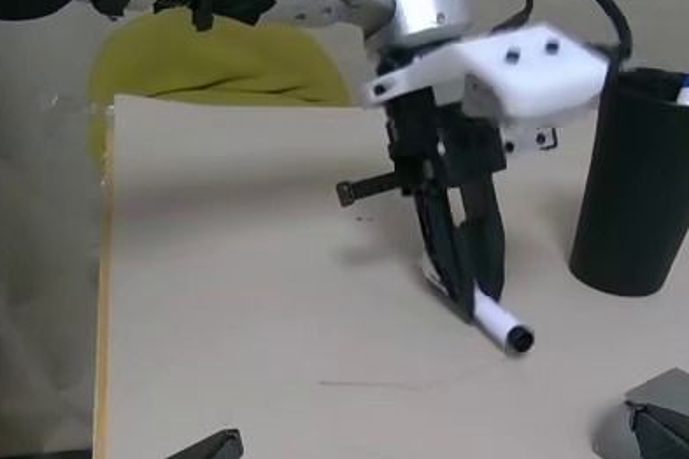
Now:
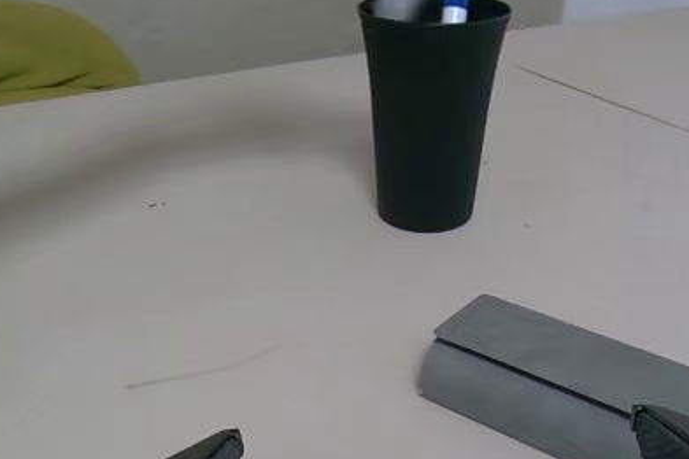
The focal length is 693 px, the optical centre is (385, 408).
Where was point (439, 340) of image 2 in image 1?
[627, 404]
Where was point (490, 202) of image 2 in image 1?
[682, 278]
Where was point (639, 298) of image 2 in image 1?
out of view
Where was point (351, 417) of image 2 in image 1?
[525, 458]
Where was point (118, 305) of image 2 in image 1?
[320, 306]
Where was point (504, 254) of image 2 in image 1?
out of view
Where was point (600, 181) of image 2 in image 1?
out of view
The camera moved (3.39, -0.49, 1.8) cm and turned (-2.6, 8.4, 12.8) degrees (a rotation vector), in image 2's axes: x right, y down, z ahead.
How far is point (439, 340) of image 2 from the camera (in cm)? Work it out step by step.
Same point in image 1: (627, 404)
Lens distortion: small
Corrected for the turn = (627, 404) rotated by (2.6, -8.4, -12.8) degrees = (509, 333)
Shift in x = 509 - 439 = 70 px
Pixels from centre = 509 - 385 = 124 px
Depth = (focal length * move right - pixels from centre * move ahead) / shift = (693 * 3.39 - 124 * 1.8) / 70 = (2349.27 - 223.2) / 70 = 2126.07 / 70 = 30.4 cm
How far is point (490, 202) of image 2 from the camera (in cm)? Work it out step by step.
Same point in image 1: (682, 278)
Lens distortion: small
Corrected for the turn = (682, 278) rotated by (2.6, -8.4, -12.8) degrees = (534, 203)
Shift in x = 534 - 490 = 44 px
Pixels from centre = 534 - 385 = 149 px
Depth = (focal length * move right - pixels from centre * move ahead) / shift = (693 * 3.39 - 149 * 1.8) / 44 = (2349.27 - 268.2) / 44 = 2081.07 / 44 = 47.3 cm
